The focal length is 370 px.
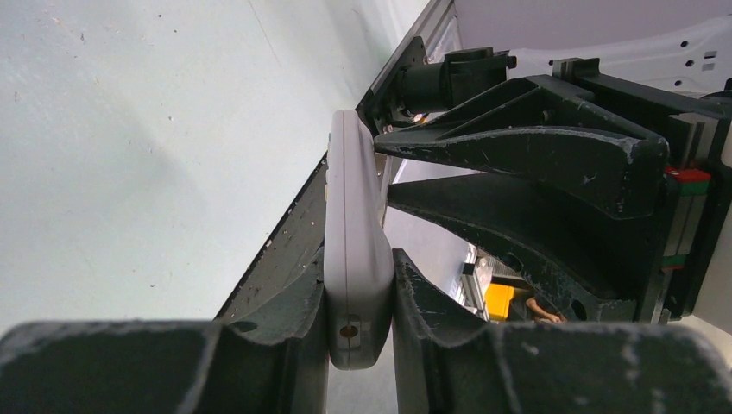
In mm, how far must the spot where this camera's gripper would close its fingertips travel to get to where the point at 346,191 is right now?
31

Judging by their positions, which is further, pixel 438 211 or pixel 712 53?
pixel 712 53

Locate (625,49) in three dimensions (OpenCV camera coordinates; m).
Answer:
(0.251, -0.155, 0.360)

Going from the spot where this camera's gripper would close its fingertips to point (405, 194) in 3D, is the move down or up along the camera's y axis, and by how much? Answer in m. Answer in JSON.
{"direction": "up", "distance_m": 0.026}

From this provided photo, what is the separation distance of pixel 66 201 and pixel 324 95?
0.239 meters

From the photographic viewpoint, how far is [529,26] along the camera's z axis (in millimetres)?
661

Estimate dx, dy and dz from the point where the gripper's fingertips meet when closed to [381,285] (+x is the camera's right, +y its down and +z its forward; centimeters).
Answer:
(0.5, 0.3, -4.5)

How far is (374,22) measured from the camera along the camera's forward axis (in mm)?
446

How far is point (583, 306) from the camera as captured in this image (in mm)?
122

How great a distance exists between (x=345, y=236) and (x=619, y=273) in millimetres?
91

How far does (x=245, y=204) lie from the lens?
0.289 metres

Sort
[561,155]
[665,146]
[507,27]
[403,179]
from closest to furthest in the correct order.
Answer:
[665,146] → [561,155] → [403,179] → [507,27]

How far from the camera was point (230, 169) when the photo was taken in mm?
275

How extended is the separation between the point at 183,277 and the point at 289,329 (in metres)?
0.205

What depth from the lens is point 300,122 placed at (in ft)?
1.116

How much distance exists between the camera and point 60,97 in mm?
184

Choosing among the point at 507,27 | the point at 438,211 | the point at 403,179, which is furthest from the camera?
the point at 507,27

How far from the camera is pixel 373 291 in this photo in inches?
4.02

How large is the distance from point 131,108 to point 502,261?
0.217 metres

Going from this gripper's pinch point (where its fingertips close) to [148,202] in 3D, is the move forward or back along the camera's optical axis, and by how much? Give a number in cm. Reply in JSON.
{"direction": "forward", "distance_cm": 7.4}

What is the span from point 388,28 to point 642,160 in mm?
446

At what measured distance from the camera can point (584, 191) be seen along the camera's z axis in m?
0.109

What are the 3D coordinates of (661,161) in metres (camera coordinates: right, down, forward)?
(0.075, -0.012, 0.094)

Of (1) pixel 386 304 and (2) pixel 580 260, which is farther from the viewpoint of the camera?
(2) pixel 580 260

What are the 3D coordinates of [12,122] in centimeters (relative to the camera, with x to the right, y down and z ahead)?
(-16.3, -3.9, 16.9)

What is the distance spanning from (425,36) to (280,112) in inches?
14.24
